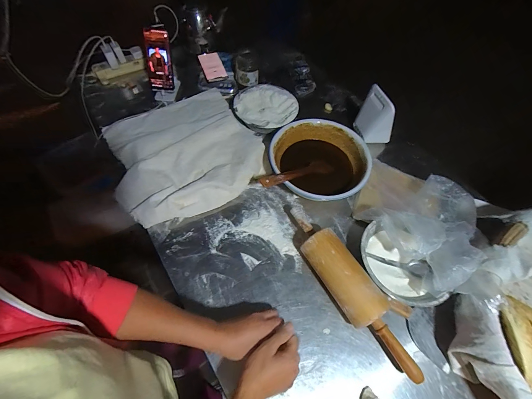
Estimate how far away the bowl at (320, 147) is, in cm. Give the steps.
Opposite edges: (269, 159), (371, 159)
Real size ≈ 27.4 cm
Size in the image = 371 - 269 = 102 px
Focal length ≈ 250 px
Distance from the camera = focal length * real size / size in the image = 250 * 27.4 / 102 = 67.2 cm
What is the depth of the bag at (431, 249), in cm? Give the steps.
Opposite edges: (361, 242), (486, 243)
Real size ≈ 27.0 cm
Size in the image = sqrt((486 - 361)^2 + (243 - 242)^2) = 125 px
Distance from the camera = focal length * real size / size in the image = 250 * 27.0 / 125 = 54.0 cm
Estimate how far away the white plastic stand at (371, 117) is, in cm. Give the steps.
Opposite edges: (374, 83), (374, 144)
Real size ≈ 17.3 cm
Size in the image = 144 - 83 = 61 px
Distance from the camera = focal length * real size / size in the image = 250 * 17.3 / 61 = 70.9 cm
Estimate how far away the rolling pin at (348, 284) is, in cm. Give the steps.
Opposite edges: (291, 208), (421, 382)
Real size ≈ 44.3 cm
Size in the image = sqrt((421 - 291)^2 + (382 - 208)^2) = 217 px
Distance from the camera = focal length * real size / size in the image = 250 * 44.3 / 217 = 51.0 cm
